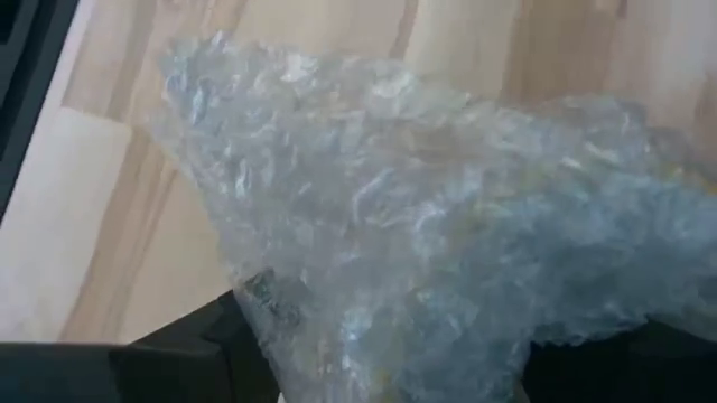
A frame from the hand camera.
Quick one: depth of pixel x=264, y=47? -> Roughly 0.167 m
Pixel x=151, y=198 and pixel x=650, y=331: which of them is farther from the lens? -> Pixel x=151, y=198
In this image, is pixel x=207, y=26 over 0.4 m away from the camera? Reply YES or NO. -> NO
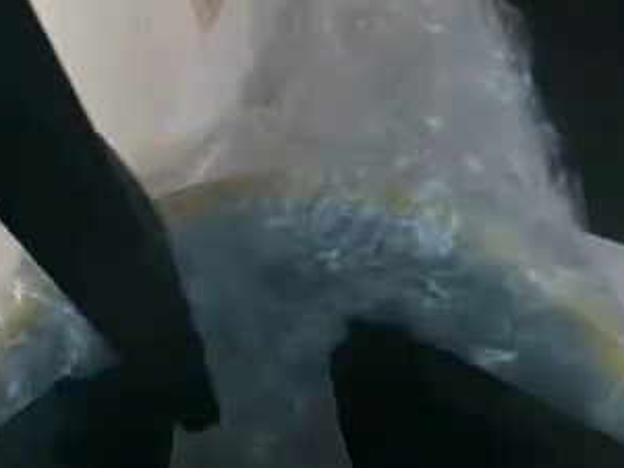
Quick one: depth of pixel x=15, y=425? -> Roughly 0.062 m
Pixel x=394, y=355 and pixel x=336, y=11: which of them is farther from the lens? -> Pixel x=336, y=11
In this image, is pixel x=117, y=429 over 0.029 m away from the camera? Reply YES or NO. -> YES
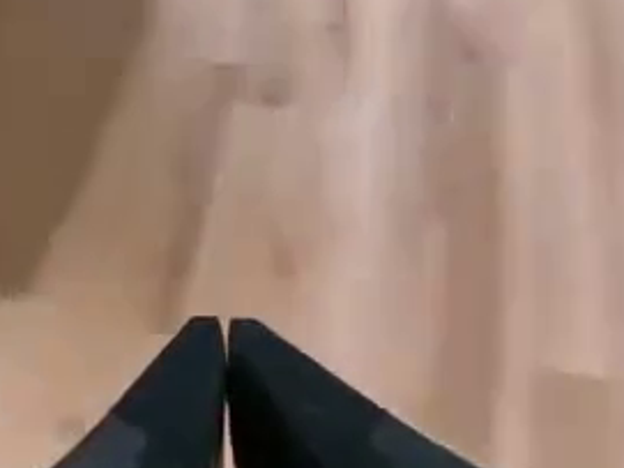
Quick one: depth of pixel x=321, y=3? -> Roughly 0.515 m
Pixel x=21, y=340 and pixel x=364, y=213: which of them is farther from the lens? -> Pixel x=364, y=213
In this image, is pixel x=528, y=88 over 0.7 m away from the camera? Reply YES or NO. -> NO
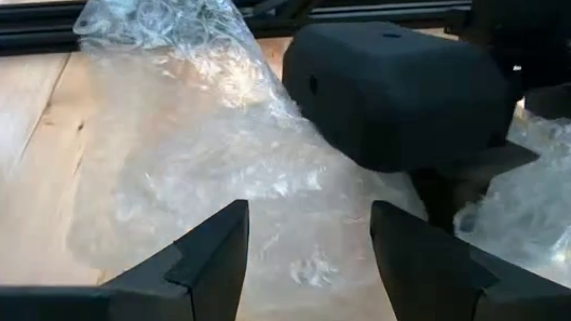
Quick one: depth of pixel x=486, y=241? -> Roughly 0.122 m
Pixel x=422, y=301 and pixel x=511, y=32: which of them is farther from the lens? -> Pixel x=511, y=32
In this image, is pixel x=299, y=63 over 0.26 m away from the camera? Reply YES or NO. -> NO
